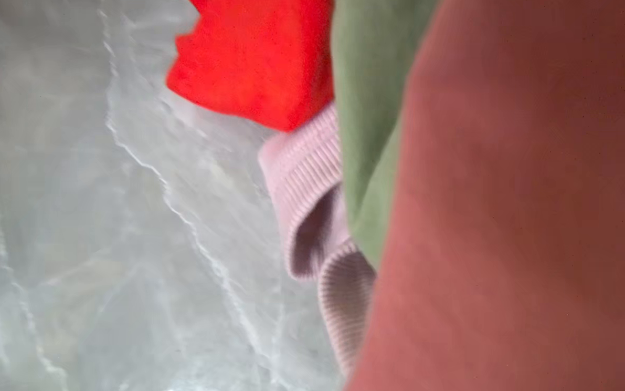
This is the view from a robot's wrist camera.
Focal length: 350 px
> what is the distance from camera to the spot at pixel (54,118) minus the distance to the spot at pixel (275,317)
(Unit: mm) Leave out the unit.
60
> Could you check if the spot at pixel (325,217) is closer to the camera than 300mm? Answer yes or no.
yes
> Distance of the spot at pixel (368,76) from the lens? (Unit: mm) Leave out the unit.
82
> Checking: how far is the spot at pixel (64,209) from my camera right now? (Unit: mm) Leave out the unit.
198
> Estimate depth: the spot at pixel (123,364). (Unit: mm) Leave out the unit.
170
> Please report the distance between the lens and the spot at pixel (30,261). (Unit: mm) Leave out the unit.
197
